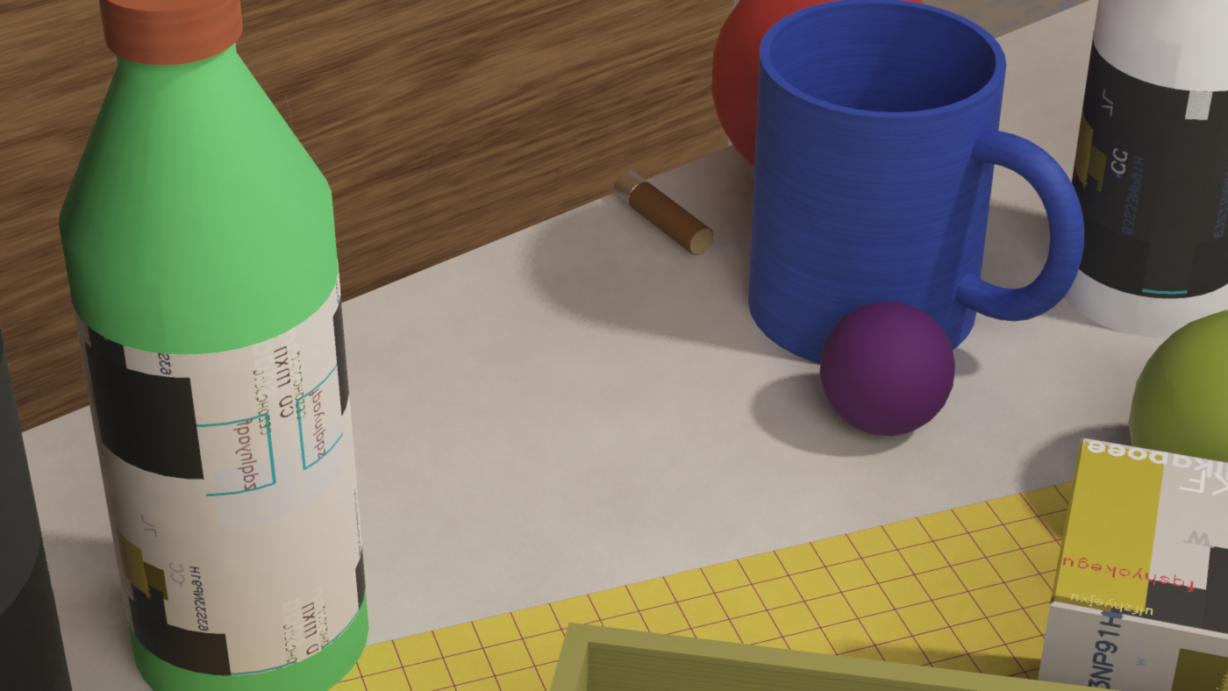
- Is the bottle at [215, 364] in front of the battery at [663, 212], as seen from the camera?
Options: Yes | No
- Yes
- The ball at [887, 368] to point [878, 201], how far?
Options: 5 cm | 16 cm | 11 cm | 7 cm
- 5 cm
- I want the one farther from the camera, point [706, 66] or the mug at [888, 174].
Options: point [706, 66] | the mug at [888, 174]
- point [706, 66]
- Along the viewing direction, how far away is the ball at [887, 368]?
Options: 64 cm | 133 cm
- 64 cm
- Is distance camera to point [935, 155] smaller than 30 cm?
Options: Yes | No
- No
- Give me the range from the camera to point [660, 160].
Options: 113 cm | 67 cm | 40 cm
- 113 cm
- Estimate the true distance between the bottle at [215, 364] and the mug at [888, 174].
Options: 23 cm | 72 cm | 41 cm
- 23 cm
